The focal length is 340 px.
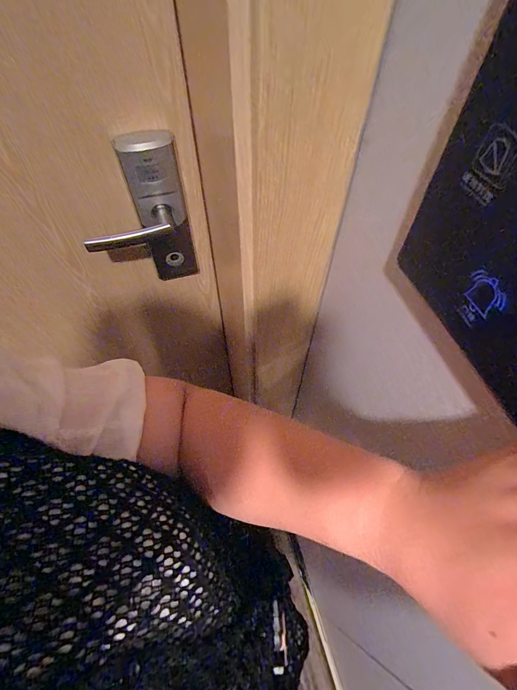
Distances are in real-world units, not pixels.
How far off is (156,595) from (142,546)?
0.081 feet

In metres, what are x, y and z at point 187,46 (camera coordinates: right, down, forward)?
(-0.086, -0.360, 0.414)

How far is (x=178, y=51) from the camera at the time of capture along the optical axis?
40.1cm

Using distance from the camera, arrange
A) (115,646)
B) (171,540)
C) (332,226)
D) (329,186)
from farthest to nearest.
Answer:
(332,226) → (329,186) → (171,540) → (115,646)

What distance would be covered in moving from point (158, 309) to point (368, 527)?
60.2cm

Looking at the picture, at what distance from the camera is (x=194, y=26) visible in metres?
0.371

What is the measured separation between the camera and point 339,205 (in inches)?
11.22

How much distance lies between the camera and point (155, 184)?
1.497 ft

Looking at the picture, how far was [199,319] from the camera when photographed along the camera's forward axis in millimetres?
723

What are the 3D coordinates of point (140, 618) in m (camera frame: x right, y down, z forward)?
(-0.058, 0.134, 0.169)

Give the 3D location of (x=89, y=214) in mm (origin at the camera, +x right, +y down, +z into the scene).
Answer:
(-243, -188, 494)

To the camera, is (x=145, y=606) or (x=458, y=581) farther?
(x=145, y=606)

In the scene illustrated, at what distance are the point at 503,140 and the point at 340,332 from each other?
31.5 centimetres

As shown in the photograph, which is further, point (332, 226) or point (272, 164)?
point (332, 226)

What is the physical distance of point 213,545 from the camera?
0.740 feet

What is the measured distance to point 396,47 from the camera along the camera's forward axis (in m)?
0.203

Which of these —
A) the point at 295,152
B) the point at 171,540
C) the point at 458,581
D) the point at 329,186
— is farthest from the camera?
the point at 329,186

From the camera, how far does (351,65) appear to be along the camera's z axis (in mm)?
209

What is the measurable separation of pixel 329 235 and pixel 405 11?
5.76 inches

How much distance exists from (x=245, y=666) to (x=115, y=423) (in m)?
0.166

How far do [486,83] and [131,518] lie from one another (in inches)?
10.19

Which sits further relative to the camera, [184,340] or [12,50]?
[184,340]

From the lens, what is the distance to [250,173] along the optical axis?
25.8 centimetres
